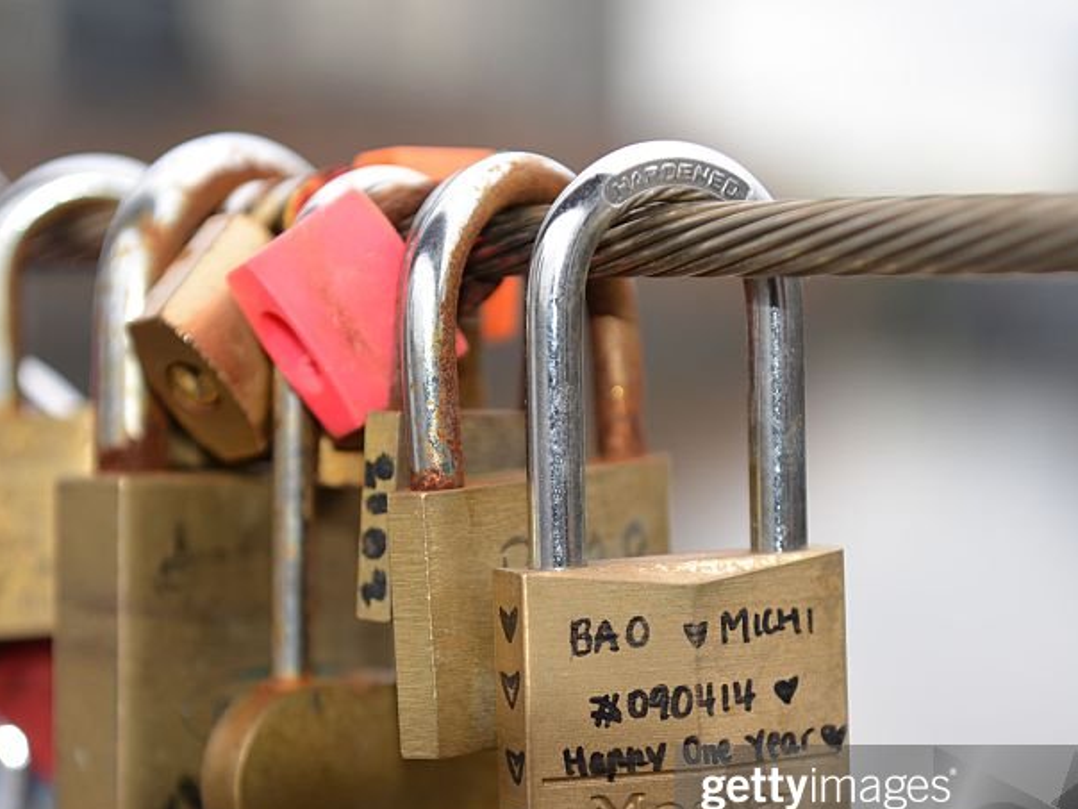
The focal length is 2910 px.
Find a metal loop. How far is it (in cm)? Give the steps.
Location: (570, 347)
Edges: (618, 152), (755, 547)
Size in pixels = √((755 − 618)² + (547 − 152)²) = 418 px
Actual size ≈ 5.0 cm
Distance = focal length × actual size / size in pixels = 2910 × 5.0 / 418 = 34.8 cm
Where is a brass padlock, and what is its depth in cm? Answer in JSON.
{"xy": [154, 574], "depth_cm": 38.0}
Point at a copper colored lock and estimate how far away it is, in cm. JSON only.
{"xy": [659, 608], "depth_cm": 34.1}
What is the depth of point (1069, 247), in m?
0.30
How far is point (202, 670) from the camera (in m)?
0.39
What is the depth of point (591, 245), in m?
0.33
